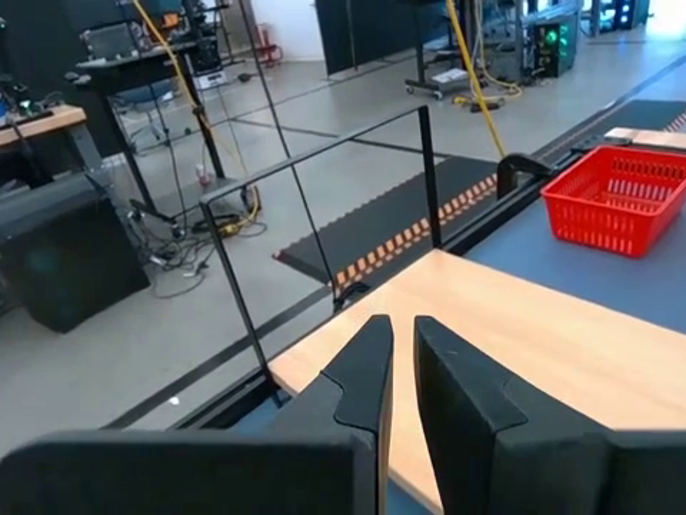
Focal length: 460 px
> what's the real distance point x=45, y=130 to point x=313, y=143
Report lengths in metres.
1.97 m.
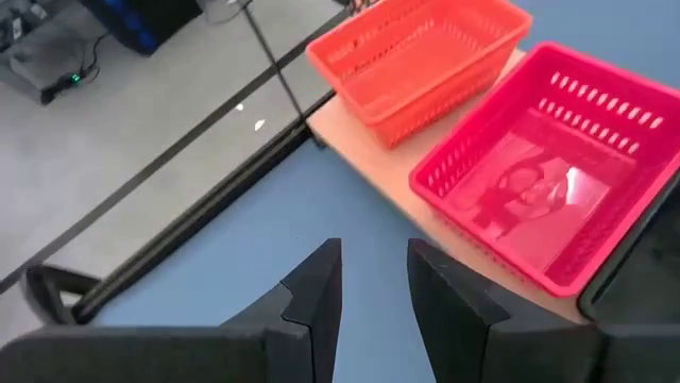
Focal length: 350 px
> what's the real distance point x=534, y=22 to point x=147, y=318
Report lengths in metres.
0.53 m.
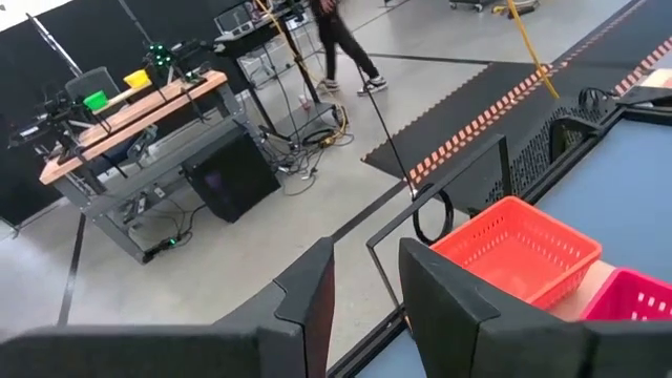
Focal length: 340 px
> what's the real distance point x=602, y=79 to point x=145, y=192
Report lengths in metres.
3.20 m.
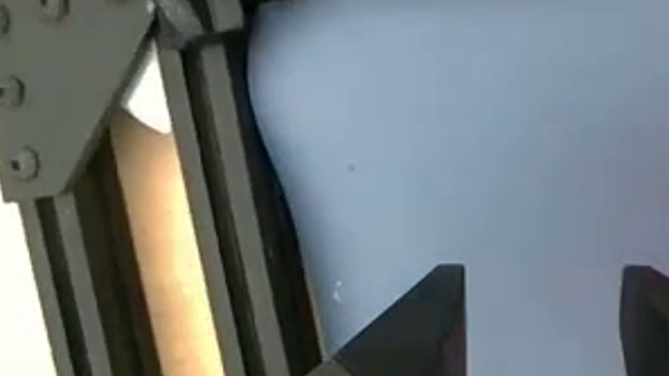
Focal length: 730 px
> what's the real distance point x=611, y=167 to point x=127, y=95
Report lengths in metres.
0.13 m.
